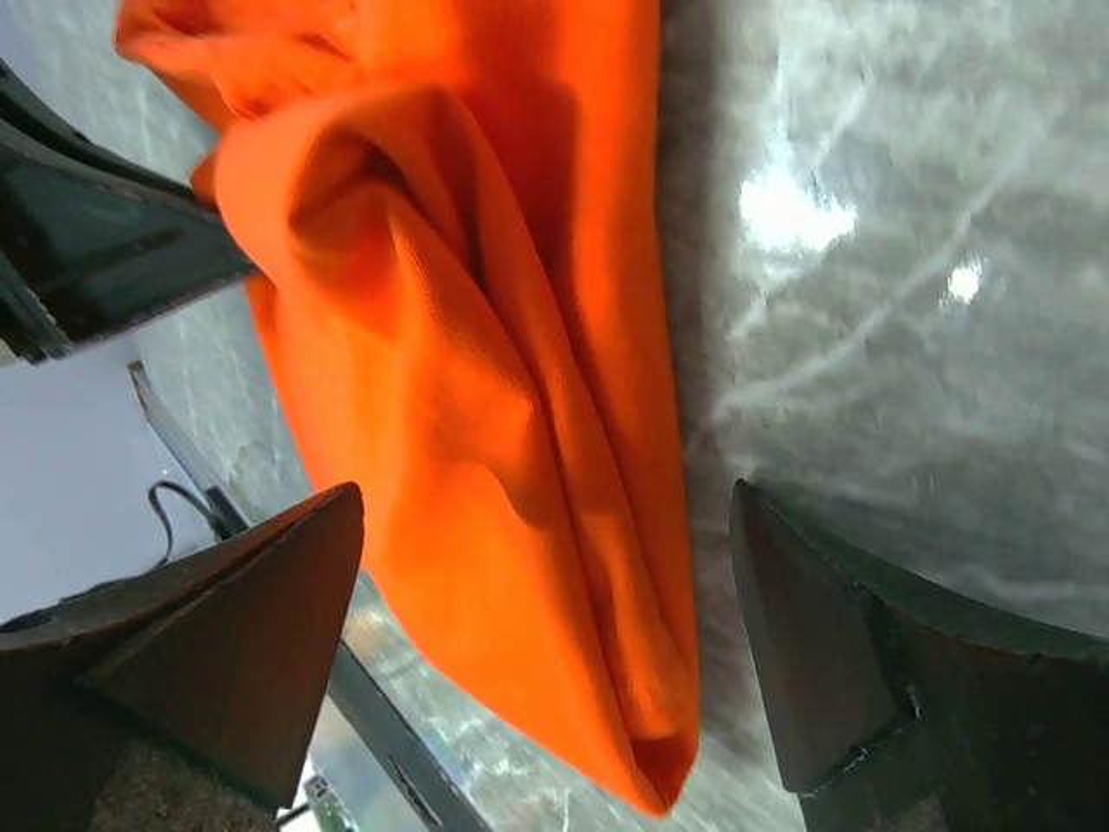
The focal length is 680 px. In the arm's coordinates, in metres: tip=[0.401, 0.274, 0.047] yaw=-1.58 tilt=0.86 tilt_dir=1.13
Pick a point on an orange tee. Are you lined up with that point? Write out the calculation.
Orange tee: at (428, 172)
Where the gripper would land if lowered straight down: (544, 497)
Error right in the image ≈ -0.009 m
Error up in the image ≈ 0.070 m
Image right, in the arm's axes = (cos(yaw), sin(yaw)) = (cos(-1.58), sin(-1.58)) = (-0.009, -1.000)
Image up, in the arm's axes = (-sin(yaw), cos(yaw)) = (1.000, -0.009)
Move = error right * image right + error up * image up = -0.009 * (-0.009, -1.000) + 0.070 * (1.000, -0.009) = (0.070, 0.008) m
Goal = tip + move = (0.401, 0.274) + (0.070, 0.008) = (0.471, 0.282) m
Length of the move = sqrt(0.070^2 + 0.008^2) = 0.070 m
Lined up (within 0.02 m)? 0.070 >= 0.02, so no
